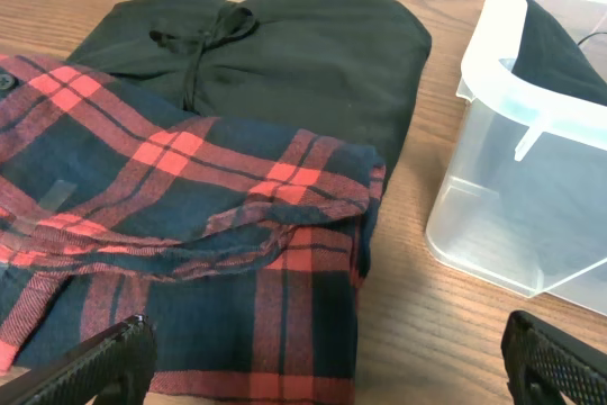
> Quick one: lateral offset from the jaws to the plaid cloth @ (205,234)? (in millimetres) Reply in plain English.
Centering the tool tip on the plaid cloth @ (205,234) calls for a sideways translation of 60 mm to the left.
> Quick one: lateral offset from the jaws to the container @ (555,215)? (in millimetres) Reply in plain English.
Centering the tool tip on the container @ (555,215) calls for a sideways translation of 104 mm to the right.
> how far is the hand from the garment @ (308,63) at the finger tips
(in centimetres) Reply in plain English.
The garment @ (308,63) is located 22.4 cm from the end effector's fingertips.
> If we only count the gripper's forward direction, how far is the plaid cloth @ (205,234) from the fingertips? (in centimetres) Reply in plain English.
In the gripper's forward direction, the gap from the tips to the plaid cloth @ (205,234) measures 9.2 cm.
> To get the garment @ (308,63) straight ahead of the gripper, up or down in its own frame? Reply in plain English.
For pointing at the garment @ (308,63), the required vertical shift in the gripper's frame is up.
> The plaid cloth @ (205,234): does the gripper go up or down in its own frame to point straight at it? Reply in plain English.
To aim directly at the plaid cloth @ (205,234), the end effector must shift, in its own frame, down.
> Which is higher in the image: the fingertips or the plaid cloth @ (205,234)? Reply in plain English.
The plaid cloth @ (205,234) is higher in the image.
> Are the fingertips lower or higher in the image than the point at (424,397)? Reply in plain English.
The fingertips are higher in the image.
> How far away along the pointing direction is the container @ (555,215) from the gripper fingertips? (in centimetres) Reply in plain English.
Looking down the gripper's axis, the fingertips are behind the container @ (555,215) by 7.0 cm.
